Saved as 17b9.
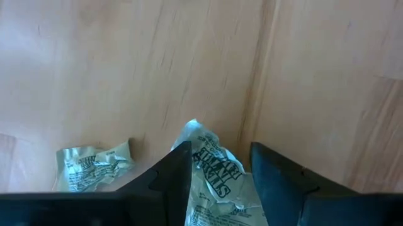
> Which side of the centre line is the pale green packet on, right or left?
left
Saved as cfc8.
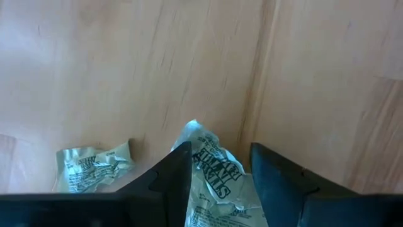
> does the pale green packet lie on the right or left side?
left
